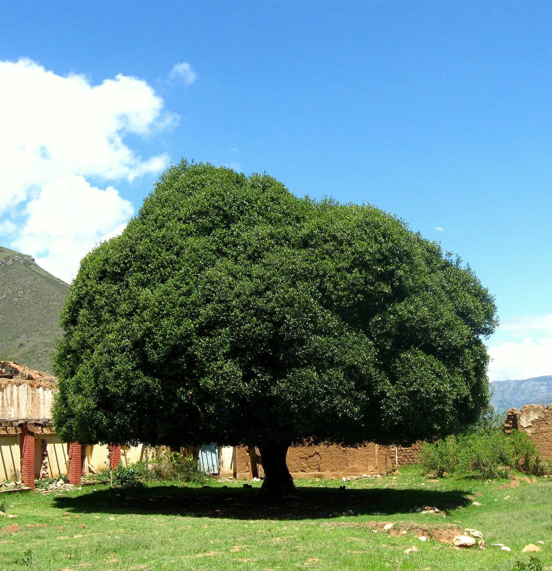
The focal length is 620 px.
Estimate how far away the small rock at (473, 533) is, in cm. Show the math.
Edges: (464, 530), (483, 536)
Actual span ~ 40.1 cm
Span in pixels = sqrt((483 - 464)**2 + (536 - 530)**2) = 20 px
Depth = focal length * actual span / span in pixels = 620 * 40.1 / 20 = 1243.1 cm
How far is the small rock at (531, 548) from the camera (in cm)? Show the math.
Edges: (521, 550), (541, 549)
Actual span ~ 35.0 cm
Span in pixels = sqrt((541 - 521)**2 + (550 - 549)**2) = 20 px
Depth = focal length * actual span / span in pixels = 620 * 35.0 / 20 = 1085.0 cm
